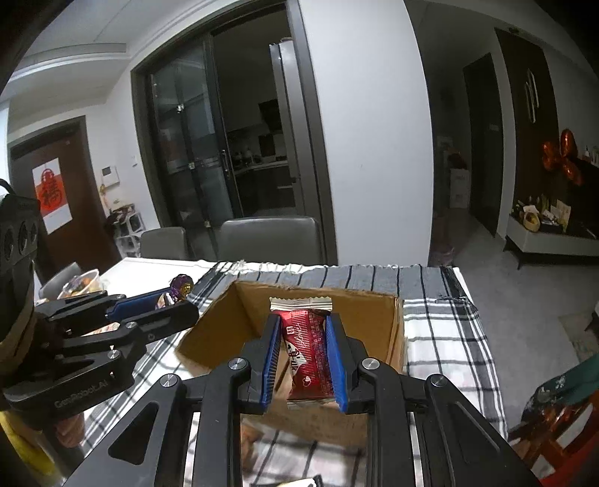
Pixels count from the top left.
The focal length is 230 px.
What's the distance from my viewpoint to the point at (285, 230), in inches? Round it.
approximately 27 inches
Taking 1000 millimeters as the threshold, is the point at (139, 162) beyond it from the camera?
yes
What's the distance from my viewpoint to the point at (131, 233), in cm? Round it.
approximately 174 centimeters
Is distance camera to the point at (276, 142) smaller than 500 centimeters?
yes
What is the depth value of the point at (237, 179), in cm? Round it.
approximately 323 centimeters
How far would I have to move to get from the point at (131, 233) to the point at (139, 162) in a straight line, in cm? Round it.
approximately 67 centimeters
